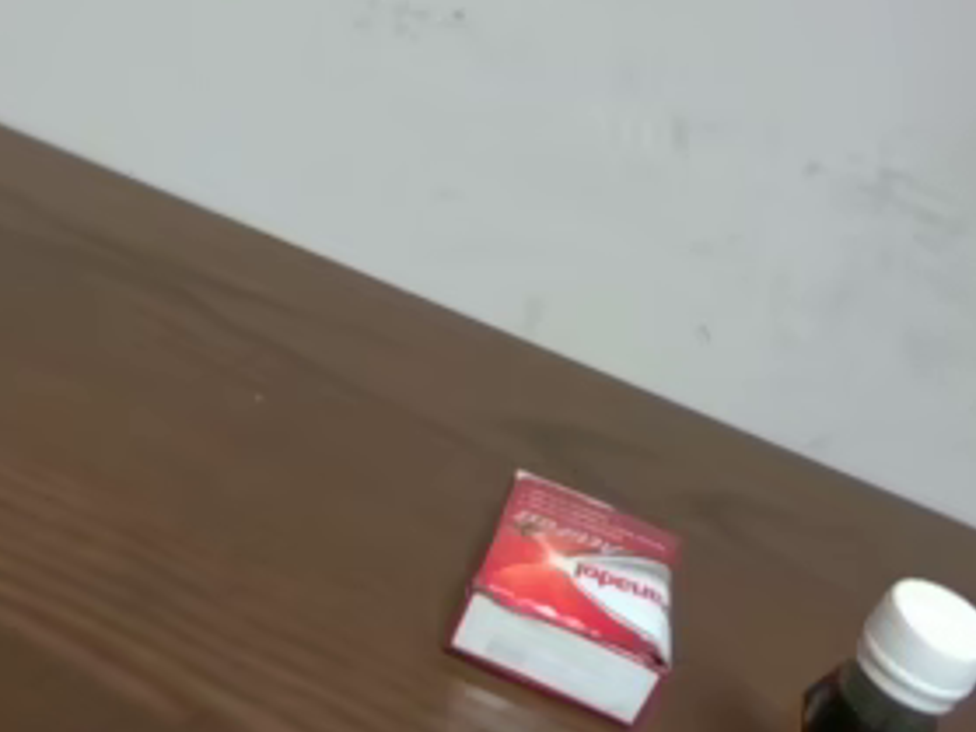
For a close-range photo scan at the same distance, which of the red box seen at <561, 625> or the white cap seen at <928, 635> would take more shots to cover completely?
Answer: the red box
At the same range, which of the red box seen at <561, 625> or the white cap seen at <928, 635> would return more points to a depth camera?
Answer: the red box
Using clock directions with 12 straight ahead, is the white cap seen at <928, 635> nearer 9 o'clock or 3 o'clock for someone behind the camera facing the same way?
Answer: 3 o'clock
